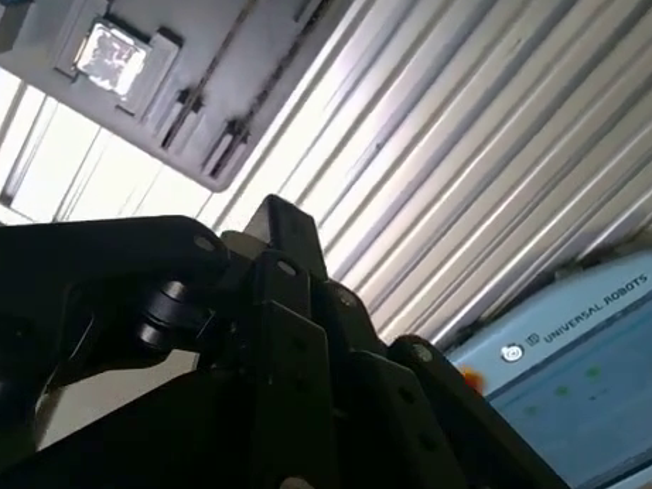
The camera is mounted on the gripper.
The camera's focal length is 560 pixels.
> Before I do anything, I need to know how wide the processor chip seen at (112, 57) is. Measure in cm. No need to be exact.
~4 cm
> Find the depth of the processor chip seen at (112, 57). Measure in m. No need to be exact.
~0.33 m
